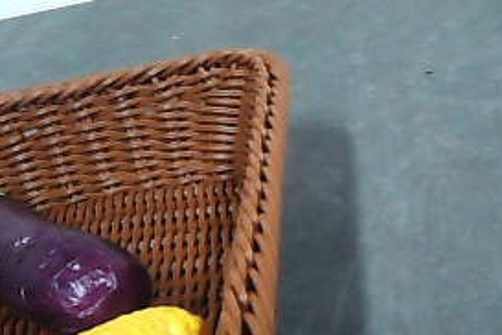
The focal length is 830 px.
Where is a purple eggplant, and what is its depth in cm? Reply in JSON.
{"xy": [65, 277], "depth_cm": 28.3}
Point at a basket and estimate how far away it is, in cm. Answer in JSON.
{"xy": [159, 157], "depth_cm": 40.4}
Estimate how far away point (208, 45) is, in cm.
58.7
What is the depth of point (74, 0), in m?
0.728
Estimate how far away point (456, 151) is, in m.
0.409
